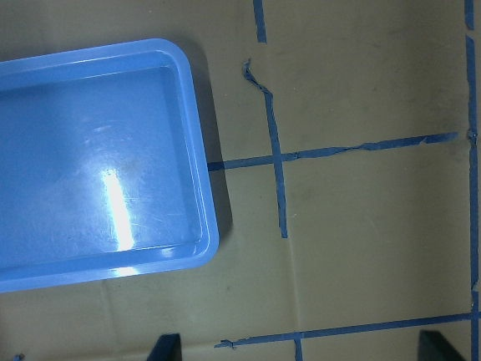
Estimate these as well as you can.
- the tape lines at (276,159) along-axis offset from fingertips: 32.0 centimeters
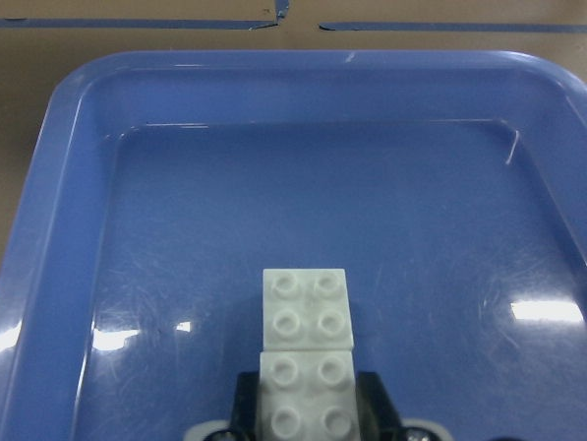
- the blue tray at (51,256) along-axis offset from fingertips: 1.4 centimeters
